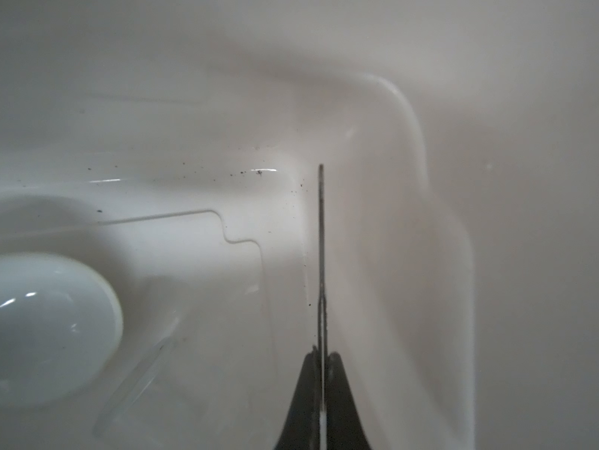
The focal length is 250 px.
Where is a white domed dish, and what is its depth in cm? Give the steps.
Pixel: (45, 319)
Edge pixels: (44, 253), (44, 403)
Span in pixels = 403 - 253 = 150 px
Physical span ≈ 7.1 cm
Distance from the camera = focal length * physical span / span in pixels = 250 * 7.1 / 150 = 11.8 cm
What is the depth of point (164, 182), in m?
0.14
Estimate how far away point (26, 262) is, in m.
0.12
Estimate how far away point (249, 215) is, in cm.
15.6
